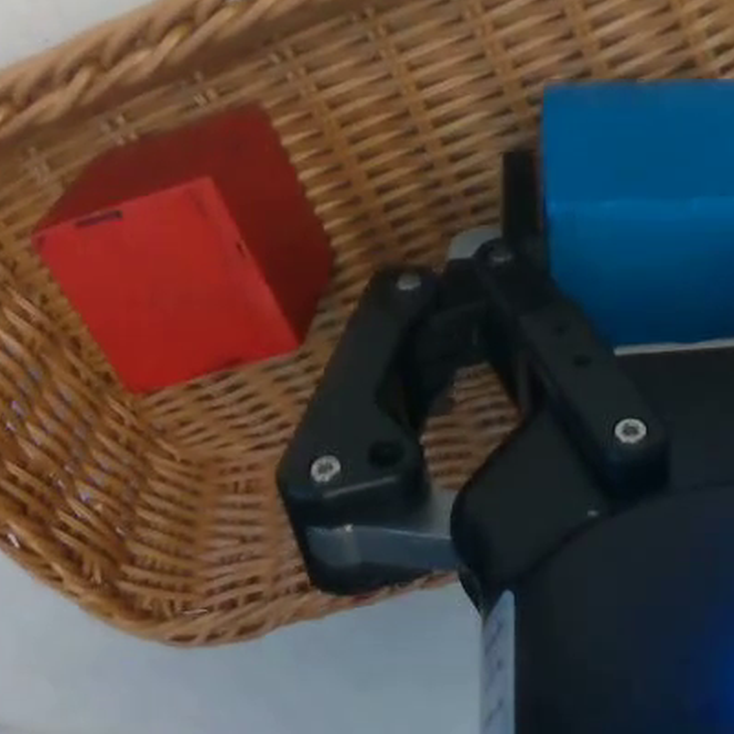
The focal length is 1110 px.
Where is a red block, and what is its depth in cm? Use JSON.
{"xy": [189, 249], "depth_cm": 26.3}
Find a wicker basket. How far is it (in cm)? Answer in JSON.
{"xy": [399, 30], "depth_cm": 28.5}
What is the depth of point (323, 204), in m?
0.315
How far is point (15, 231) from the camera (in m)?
0.326
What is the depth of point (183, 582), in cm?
37.0
